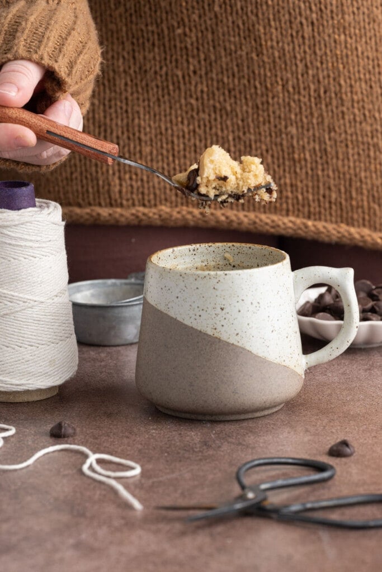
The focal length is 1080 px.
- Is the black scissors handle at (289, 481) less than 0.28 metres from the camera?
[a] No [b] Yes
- a
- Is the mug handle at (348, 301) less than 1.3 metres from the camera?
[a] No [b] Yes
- b
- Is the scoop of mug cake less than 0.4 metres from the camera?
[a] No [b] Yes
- a
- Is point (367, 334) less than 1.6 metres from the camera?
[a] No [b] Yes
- b
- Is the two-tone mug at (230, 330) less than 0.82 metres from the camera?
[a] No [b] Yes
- b
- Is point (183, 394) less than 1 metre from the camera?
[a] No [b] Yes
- b
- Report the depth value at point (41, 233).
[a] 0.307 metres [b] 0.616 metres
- b
